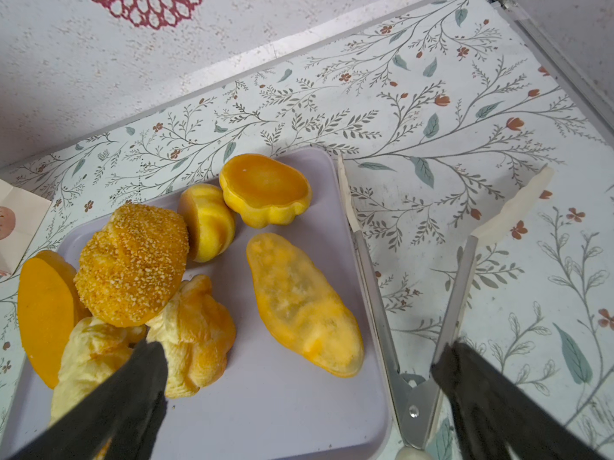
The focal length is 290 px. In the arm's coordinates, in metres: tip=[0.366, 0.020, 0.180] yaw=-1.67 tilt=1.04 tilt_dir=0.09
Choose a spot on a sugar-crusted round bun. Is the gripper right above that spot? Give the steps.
Sugar-crusted round bun: pixel (132, 257)
Spot straight below the gripper: (370, 371)
Error right in the image ~ -0.156 m
Error up in the image ~ 0.070 m
Image right, in the arm's axes = (cos(yaw), sin(yaw)) = (cos(-1.67), sin(-1.67)) = (-0.099, -0.995)
Image up, in the arm's axes = (-sin(yaw), cos(yaw)) = (0.995, -0.099)
Move = error right * image right + error up * image up = -0.156 * (-0.099, -0.995) + 0.070 * (0.995, -0.099) = (0.085, 0.148) m
Goal = tip + move = (0.366, 0.020) + (0.085, 0.148) = (0.451, 0.168) m
Distance to move = sqrt(0.085**2 + 0.148**2) = 0.171 m
Lined up (within 0.02 m)? 0.171 >= 0.02, so no
